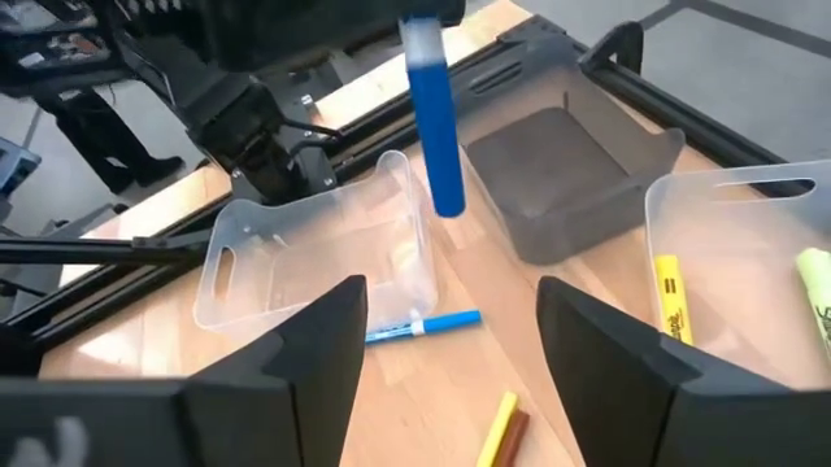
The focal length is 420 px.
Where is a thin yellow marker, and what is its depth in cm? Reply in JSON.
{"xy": [509, 400], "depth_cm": 30.1}
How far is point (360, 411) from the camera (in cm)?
33.4
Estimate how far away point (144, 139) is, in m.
2.222
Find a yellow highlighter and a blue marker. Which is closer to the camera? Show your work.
Yellow highlighter: at (670, 283), depth ~ 29.6 cm
Blue marker: at (429, 75), depth ~ 11.6 cm
Comparison: 11.6 < 29.6
Closer: blue marker
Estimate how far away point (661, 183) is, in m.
0.281
